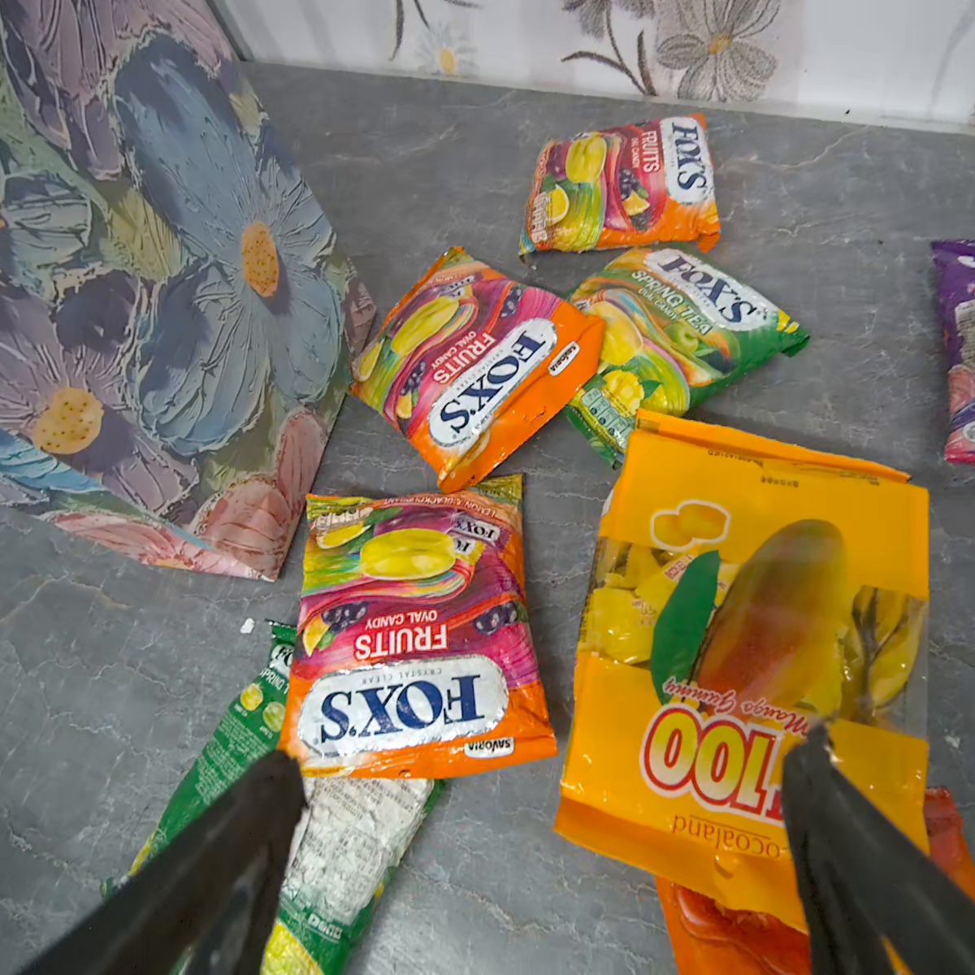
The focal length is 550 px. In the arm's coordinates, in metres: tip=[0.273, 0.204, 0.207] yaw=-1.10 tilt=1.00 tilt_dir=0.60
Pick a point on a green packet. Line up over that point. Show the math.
Green packet: at (695, 330)
Going straight down, the gripper lands at: (604, 804)
Gap right in the image ≈ 0.068 m
Gap up in the image ≈ 0.233 m
Image right, in the arm's axes = (cos(yaw), sin(yaw)) = (cos(-1.10), sin(-1.10)) = (0.454, -0.891)
Image up, in the arm's axes = (-sin(yaw), cos(yaw)) = (0.891, 0.454)
Move = gap right × image right + gap up × image up = 0.068 × (0.454, -0.891) + 0.233 × (0.891, 0.454) = (0.238, 0.045) m
New position = tip + move = (0.273, 0.204) + (0.238, 0.045) = (0.511, 0.249) m
Length of the move = √(0.238² + 0.045²) = 0.242 m
Lined up already (within 0.02 m)? 0.242 ≥ 0.02, so no
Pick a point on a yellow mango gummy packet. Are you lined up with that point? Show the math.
Yellow mango gummy packet: at (755, 611)
Going straight down, the gripper lands at: (604, 804)
Gap right in the image ≈ 0.067 m
Gap up in the image ≈ 0.065 m
Image right, in the arm's axes = (cos(yaw), sin(yaw)) = (cos(-1.10), sin(-1.10)) = (0.454, -0.891)
Image up, in the arm's axes = (-sin(yaw), cos(yaw)) = (0.891, 0.454)
Move = gap right × image right + gap up × image up = 0.067 × (0.454, -0.891) + 0.065 × (0.891, 0.454) = (0.088, -0.030) m
New position = tip + move = (0.273, 0.204) + (0.088, -0.030) = (0.361, 0.174) m
Length of the move = √(0.088² + (-0.030)²) = 0.093 m
Lined up (within 0.02 m)? 0.093 ≥ 0.02, so no
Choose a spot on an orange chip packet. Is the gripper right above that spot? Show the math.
Orange chip packet: at (478, 360)
Going straight down, the gripper lands at: (604, 804)
Gap right in the image ≈ -0.063 m
Gap up in the image ≈ 0.223 m
Image right, in the arm's axes = (cos(yaw), sin(yaw)) = (cos(-1.10), sin(-1.10)) = (0.454, -0.891)
Image up, in the arm's axes = (-sin(yaw), cos(yaw)) = (0.891, 0.454)
Move = gap right × image right + gap up × image up = -0.063 × (0.454, -0.891) + 0.223 × (0.891, 0.454) = (0.170, 0.157) m
New position = tip + move = (0.273, 0.204) + (0.170, 0.157) = (0.443, 0.361) m
Length of the move = √(0.170² + 0.157²) = 0.231 m
Lined up (within 0.02 m)? 0.231 ≥ 0.02, so no
